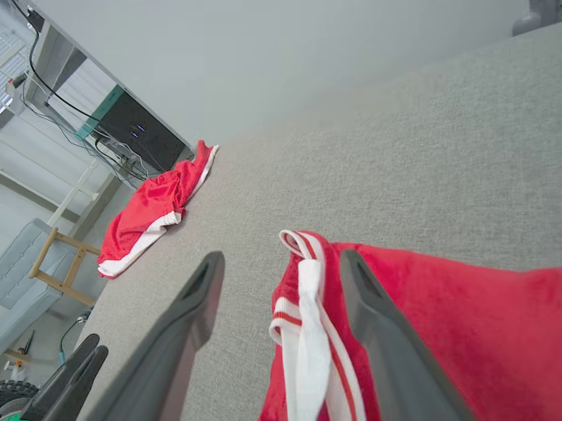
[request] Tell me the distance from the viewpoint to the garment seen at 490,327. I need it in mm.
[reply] 122
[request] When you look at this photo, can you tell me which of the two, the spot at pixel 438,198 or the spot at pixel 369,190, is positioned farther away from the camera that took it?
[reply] spot at pixel 369,190
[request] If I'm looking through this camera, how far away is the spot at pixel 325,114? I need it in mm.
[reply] 376
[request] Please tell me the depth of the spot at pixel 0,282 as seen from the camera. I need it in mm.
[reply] 1486
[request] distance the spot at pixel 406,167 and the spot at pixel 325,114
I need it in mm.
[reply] 176
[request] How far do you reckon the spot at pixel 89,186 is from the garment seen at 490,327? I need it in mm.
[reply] 2829
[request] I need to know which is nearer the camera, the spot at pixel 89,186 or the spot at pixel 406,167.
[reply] spot at pixel 406,167
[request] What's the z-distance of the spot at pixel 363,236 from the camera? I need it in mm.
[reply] 213
